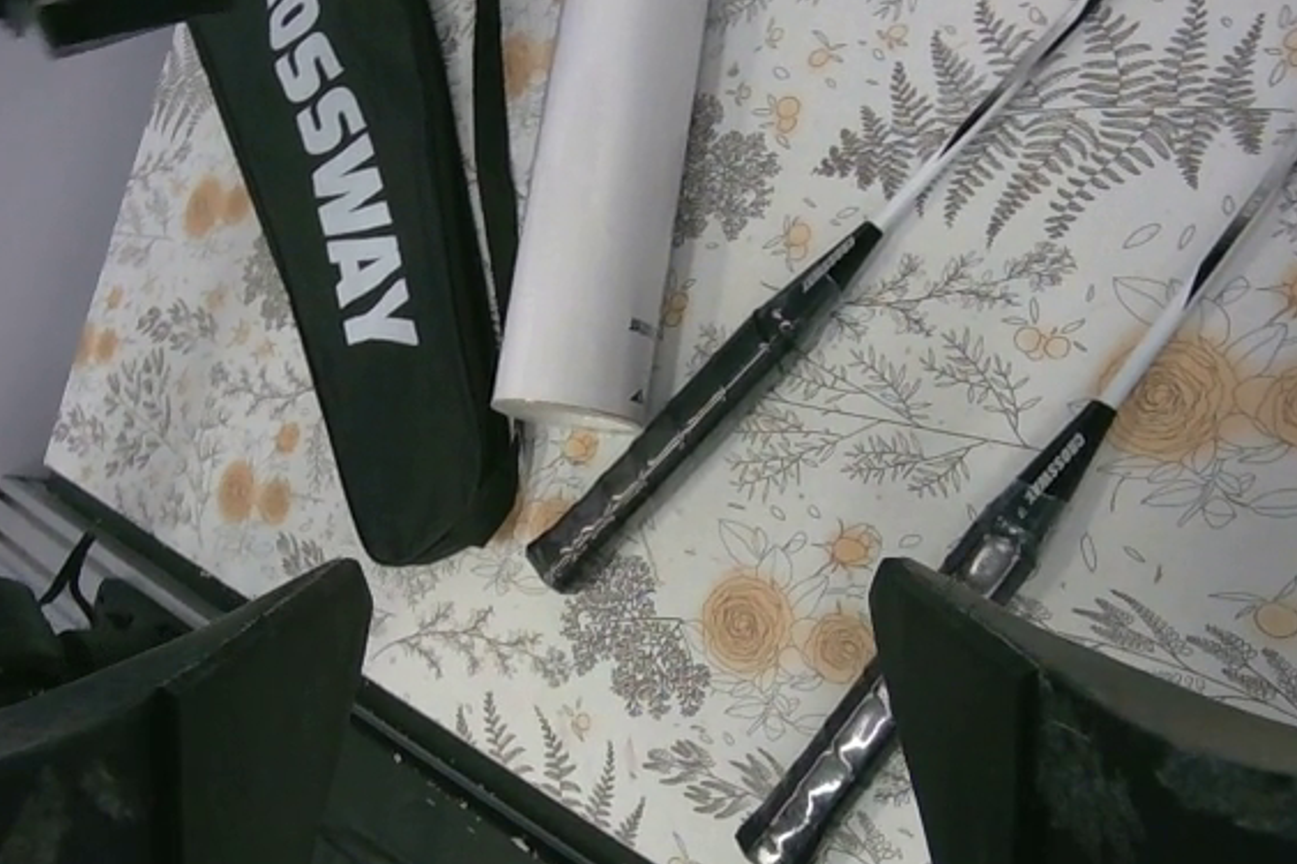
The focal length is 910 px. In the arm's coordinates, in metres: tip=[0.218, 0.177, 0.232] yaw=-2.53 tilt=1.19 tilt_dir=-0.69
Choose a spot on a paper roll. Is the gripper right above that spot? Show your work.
Paper roll: pixel (623, 77)
Spot straight below the gripper: (955, 636)
Offset right in the image ≈ -0.098 m
Offset up in the image ≈ 0.231 m
Image right, in the arm's axes = (cos(yaw), sin(yaw)) = (cos(-2.53), sin(-2.53)) = (-0.819, -0.574)
Image up, in the arm's axes = (-sin(yaw), cos(yaw)) = (0.574, -0.819)
Move = offset right × image right + offset up × image up = -0.098 × (-0.819, -0.574) + 0.231 × (0.574, -0.819) = (0.213, -0.133) m
New position = tip + move = (0.218, 0.177) + (0.213, -0.133) = (0.431, 0.044) m
Distance to move = √(0.213² + (-0.133)²) = 0.251 m
Lined up (within 0.02 m)? 0.251 ≥ 0.02, so no
